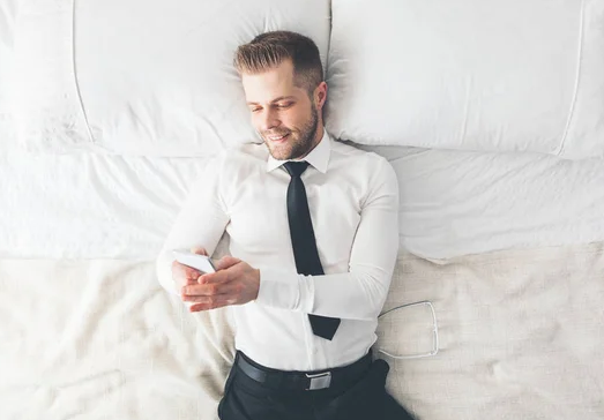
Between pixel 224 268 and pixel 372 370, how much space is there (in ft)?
1.84

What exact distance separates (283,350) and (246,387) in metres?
0.14

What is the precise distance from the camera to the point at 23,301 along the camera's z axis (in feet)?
6.05

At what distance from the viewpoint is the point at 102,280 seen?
1.84m

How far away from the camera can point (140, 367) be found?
1.81m

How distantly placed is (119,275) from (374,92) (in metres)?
0.91

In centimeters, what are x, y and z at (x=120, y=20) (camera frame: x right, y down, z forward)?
(-49, -52, 170)

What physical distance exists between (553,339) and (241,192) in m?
1.03

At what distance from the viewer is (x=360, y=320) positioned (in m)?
1.73

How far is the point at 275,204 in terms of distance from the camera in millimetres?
1715

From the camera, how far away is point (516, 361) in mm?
1843

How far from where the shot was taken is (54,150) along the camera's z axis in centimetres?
182

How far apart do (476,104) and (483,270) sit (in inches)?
19.8

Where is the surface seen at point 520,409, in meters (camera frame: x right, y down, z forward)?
(0.63, 0.57, 1.81)

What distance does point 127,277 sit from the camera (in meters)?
1.85

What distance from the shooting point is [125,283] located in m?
1.85

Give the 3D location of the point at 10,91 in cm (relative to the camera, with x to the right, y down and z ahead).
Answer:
(-83, -34, 179)

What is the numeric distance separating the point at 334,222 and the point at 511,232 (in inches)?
23.0
